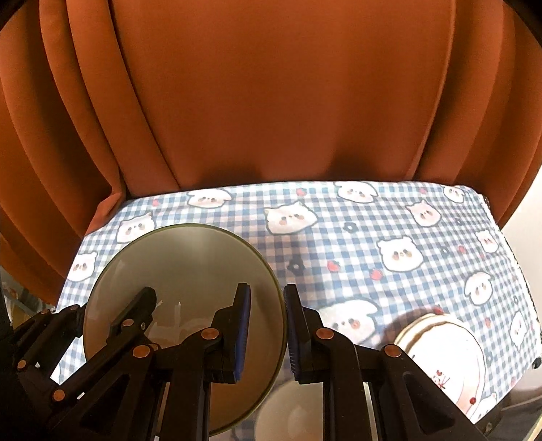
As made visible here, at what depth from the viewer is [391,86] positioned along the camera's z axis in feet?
1.075

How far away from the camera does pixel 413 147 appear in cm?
43.3

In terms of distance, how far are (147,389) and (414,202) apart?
1.963 ft

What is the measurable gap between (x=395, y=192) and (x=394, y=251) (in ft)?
0.610

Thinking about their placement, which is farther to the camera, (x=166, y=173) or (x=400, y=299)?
(x=166, y=173)

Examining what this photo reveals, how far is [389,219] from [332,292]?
0.228 metres

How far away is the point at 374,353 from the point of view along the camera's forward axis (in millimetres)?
68

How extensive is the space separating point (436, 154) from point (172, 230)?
63.2 centimetres

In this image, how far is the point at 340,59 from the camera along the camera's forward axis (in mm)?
297

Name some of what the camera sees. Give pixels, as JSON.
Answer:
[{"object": "decorated plate", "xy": [444, 352]}, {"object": "white bowl", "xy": [292, 418]}]

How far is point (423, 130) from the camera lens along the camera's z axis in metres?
0.393

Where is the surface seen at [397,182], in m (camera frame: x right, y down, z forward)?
(0.325, -0.103, 0.503)

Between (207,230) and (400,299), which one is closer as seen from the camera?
(207,230)

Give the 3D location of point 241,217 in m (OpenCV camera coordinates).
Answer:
(-0.059, -0.006, 0.443)

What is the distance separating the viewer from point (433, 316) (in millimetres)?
243

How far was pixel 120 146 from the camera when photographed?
0.357 m

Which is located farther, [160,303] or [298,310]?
[160,303]

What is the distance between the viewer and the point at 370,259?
14.53 inches
